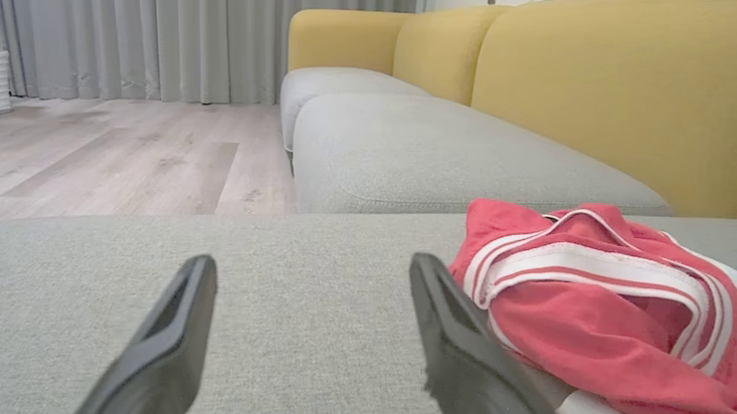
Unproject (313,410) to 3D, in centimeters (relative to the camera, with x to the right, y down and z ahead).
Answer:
(-2.7, 10.1, 23.8)

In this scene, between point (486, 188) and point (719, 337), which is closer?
point (719, 337)

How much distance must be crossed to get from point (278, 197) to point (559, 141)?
0.89 meters

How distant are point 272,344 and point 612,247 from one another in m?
0.19

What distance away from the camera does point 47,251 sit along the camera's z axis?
37.8cm

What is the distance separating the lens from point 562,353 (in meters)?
0.25

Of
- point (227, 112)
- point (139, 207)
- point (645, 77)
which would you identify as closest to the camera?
point (645, 77)

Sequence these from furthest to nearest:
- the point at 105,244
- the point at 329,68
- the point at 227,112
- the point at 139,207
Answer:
the point at 227,112 → the point at 329,68 → the point at 139,207 → the point at 105,244

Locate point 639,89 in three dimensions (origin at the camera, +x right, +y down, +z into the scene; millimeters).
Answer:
(497, -215, 967)

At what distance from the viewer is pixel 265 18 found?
347.1 cm

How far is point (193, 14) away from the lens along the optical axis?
11.076ft

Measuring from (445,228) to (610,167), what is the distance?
1.924 ft

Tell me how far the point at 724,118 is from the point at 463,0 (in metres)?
2.16

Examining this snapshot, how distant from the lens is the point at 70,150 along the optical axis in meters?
2.05

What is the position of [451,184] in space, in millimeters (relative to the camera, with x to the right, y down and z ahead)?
(122, -33, 750)

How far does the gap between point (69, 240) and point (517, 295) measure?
1.212 ft

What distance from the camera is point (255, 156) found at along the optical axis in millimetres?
2183

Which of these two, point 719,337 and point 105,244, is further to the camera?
point 105,244

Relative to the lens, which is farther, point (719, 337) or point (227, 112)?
point (227, 112)

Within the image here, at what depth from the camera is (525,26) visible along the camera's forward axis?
1.43 m

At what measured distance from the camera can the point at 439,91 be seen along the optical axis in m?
2.01

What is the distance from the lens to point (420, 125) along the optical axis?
1075 mm

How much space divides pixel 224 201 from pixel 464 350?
156.6 cm
